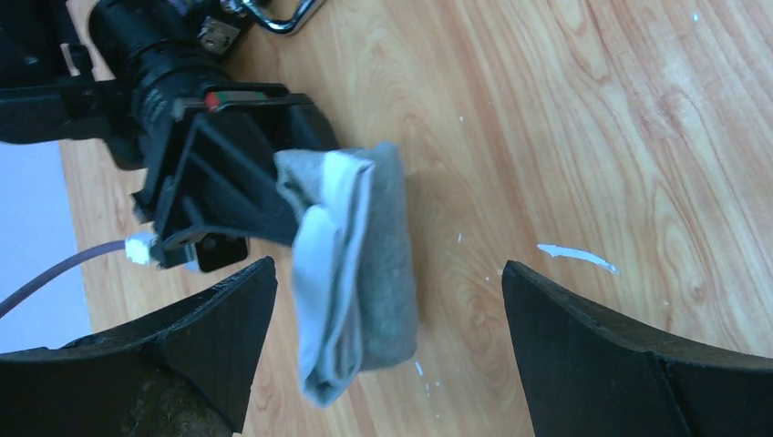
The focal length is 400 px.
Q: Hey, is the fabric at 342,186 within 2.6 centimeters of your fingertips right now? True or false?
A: false
